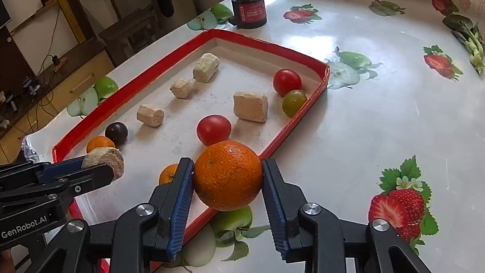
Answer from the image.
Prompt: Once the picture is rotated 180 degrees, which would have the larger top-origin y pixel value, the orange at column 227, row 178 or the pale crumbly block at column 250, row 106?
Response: the pale crumbly block

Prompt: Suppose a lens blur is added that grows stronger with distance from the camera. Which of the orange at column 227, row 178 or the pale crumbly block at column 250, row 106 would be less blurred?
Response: the orange

